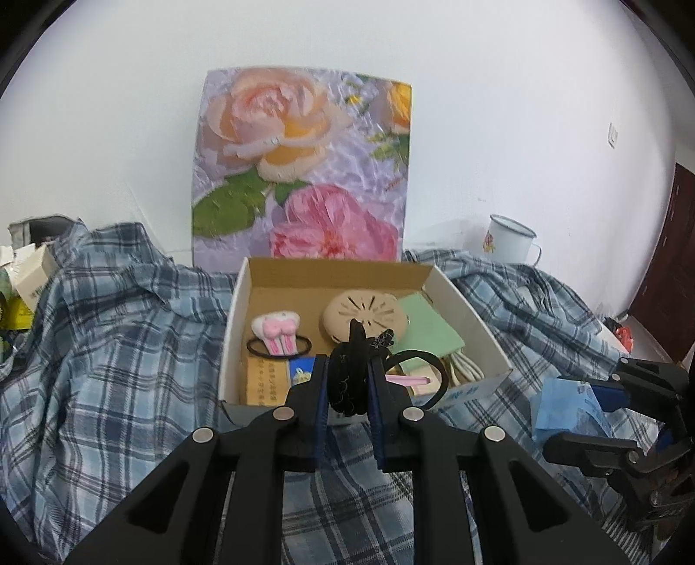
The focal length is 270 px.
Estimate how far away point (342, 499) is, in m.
0.137
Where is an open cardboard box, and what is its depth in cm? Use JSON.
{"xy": [473, 312], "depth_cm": 26.6}
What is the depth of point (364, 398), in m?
0.113
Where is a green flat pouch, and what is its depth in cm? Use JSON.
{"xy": [428, 333], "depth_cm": 25.7}
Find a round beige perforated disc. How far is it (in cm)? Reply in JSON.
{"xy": [365, 311], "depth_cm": 26.0}
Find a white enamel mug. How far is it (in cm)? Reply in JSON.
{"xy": [508, 238], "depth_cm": 43.1}
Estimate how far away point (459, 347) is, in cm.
24.0
